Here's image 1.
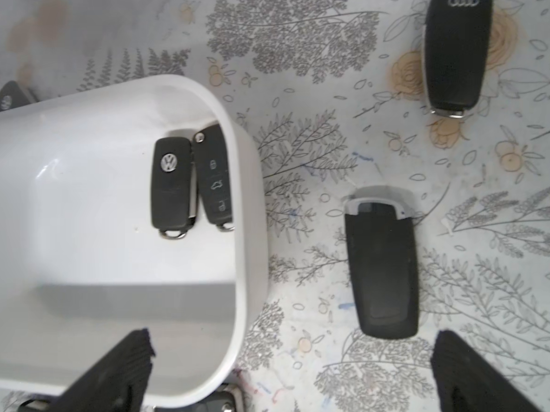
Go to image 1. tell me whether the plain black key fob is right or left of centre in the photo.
right
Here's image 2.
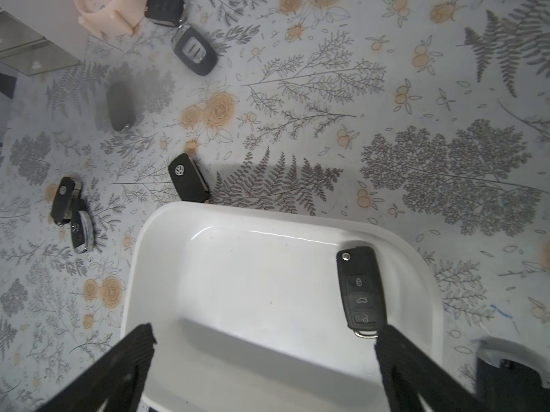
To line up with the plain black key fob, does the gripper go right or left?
left
